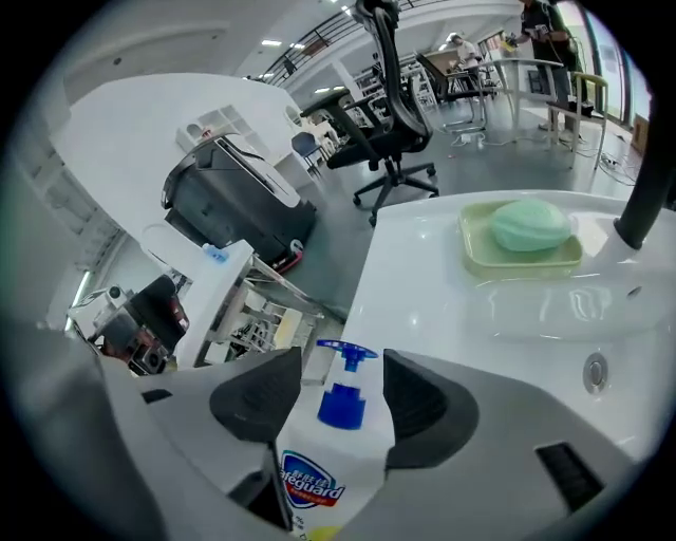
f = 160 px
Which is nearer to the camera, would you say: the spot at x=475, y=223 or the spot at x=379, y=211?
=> The spot at x=475, y=223
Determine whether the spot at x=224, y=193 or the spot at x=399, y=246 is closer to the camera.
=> The spot at x=399, y=246
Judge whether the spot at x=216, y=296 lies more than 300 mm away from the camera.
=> Yes
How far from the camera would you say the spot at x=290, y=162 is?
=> About 2224 mm
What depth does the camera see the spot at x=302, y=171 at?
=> About 2358 mm
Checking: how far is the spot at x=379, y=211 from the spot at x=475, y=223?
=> About 131 mm
